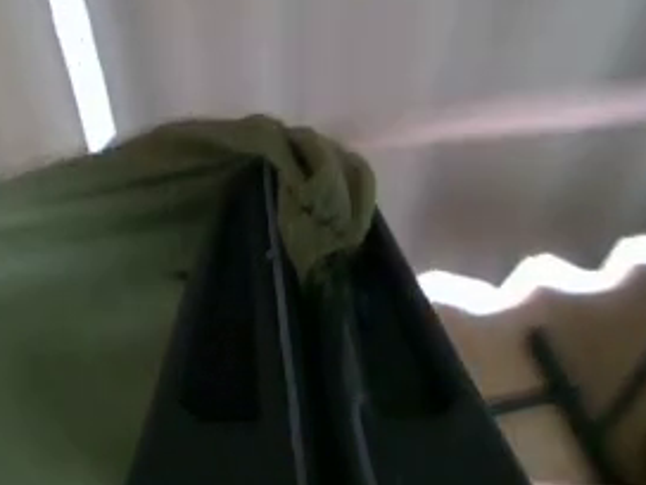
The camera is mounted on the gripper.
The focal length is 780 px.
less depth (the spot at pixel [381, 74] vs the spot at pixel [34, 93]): the spot at pixel [34, 93]
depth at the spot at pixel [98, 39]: 73.8 centimetres
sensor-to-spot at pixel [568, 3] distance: 89.3 centimetres
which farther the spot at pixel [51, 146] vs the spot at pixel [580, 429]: the spot at pixel [580, 429]
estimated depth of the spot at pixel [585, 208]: 122.8 centimetres
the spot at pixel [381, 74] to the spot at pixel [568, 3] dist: 21.9 centimetres
